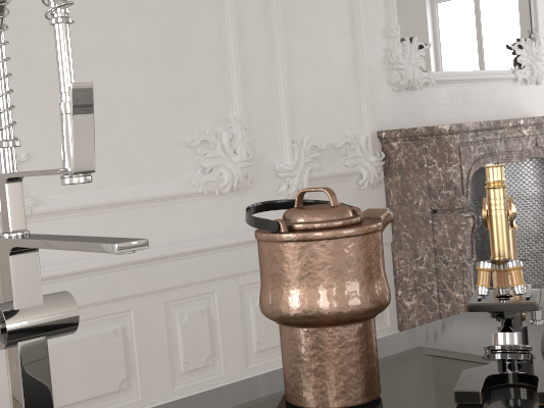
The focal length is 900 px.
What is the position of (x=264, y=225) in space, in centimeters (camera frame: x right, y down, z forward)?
(-1, 3, 117)

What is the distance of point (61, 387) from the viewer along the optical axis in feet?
12.0

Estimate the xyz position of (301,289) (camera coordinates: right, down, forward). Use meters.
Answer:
(0.04, 0.11, 1.13)

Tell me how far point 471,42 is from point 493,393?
4.61 m

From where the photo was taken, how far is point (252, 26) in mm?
4375

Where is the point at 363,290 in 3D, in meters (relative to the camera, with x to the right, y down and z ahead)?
(0.11, 0.11, 1.14)

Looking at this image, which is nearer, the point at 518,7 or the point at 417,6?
the point at 417,6

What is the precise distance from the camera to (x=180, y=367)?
4077mm

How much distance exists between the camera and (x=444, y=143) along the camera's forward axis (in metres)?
4.66

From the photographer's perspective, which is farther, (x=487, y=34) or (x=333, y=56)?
(x=487, y=34)

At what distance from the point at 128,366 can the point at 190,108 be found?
119 cm

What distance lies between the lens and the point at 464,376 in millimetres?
1198

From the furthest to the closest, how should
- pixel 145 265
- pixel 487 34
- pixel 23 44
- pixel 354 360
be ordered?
1. pixel 487 34
2. pixel 145 265
3. pixel 23 44
4. pixel 354 360

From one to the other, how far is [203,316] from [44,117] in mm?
1179

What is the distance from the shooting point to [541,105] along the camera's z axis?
6.02m

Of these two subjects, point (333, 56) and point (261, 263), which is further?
point (333, 56)

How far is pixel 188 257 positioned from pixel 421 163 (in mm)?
1431

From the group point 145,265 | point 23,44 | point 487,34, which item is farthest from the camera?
point 487,34

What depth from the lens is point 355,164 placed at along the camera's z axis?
15.8ft

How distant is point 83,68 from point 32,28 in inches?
10.8

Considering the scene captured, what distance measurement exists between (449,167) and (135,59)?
174 cm

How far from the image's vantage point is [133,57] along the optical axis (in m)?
3.92

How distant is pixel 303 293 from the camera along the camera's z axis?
44.6 inches
